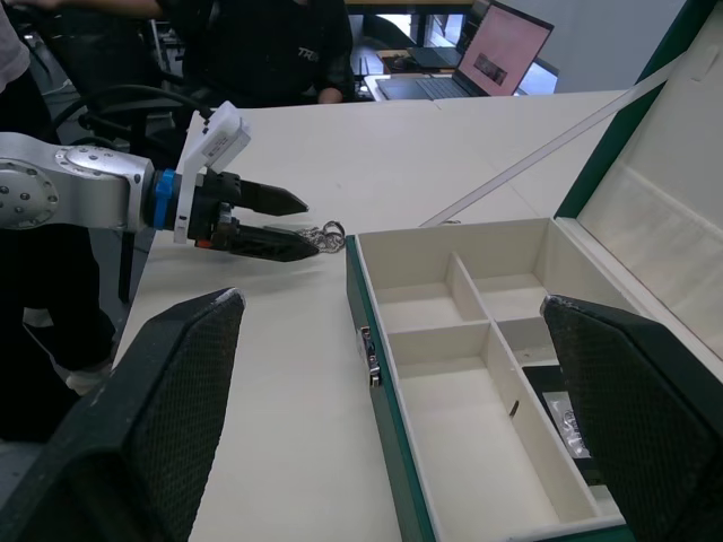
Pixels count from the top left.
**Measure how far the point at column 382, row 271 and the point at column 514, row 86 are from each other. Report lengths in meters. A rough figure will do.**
0.84 m

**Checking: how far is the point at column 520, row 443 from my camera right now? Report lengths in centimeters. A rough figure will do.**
26 cm

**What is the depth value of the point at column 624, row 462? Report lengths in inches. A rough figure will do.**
3 in

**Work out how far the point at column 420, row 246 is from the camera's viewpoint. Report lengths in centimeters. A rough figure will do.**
34 cm

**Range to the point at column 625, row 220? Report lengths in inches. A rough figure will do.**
12 in

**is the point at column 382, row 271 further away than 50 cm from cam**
no

